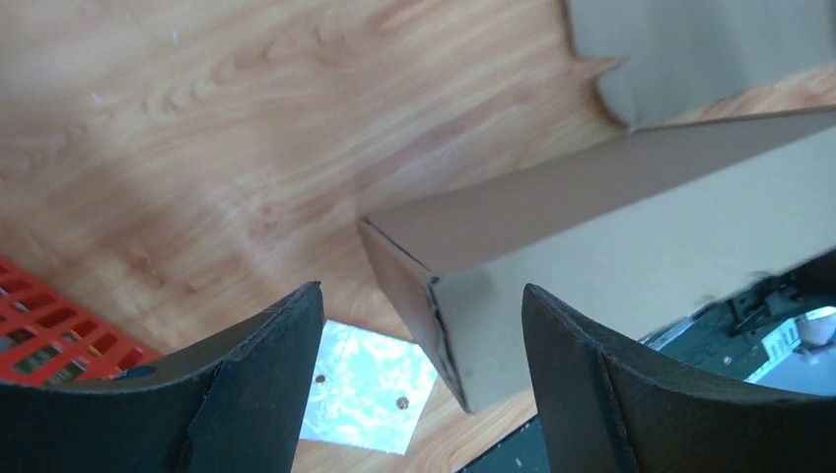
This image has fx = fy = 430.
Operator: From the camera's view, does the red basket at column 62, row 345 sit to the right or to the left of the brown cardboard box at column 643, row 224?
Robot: Left
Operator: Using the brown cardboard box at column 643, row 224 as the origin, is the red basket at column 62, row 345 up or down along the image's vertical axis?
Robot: Down
